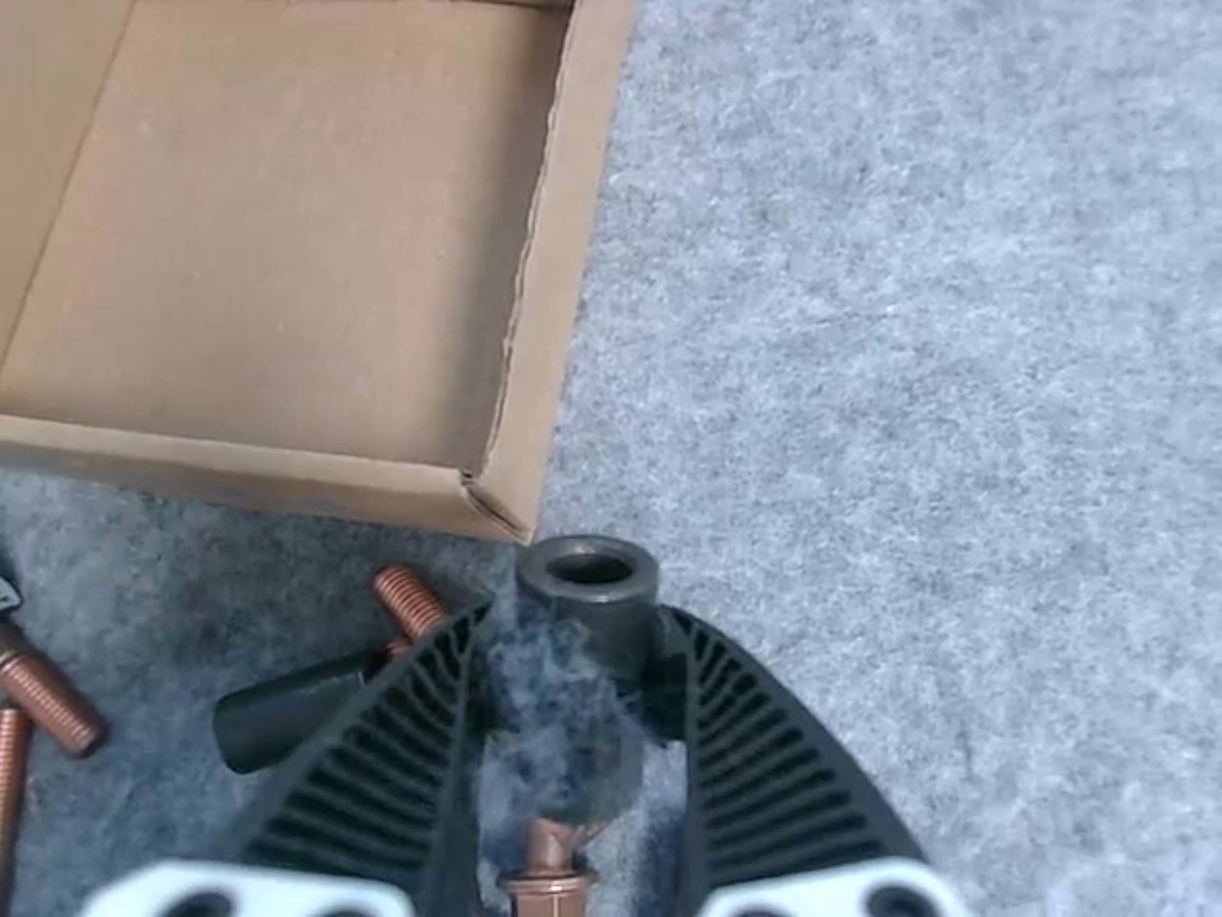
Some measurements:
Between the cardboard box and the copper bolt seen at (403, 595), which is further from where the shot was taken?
the cardboard box
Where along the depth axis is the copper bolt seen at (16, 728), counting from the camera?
0.198 metres
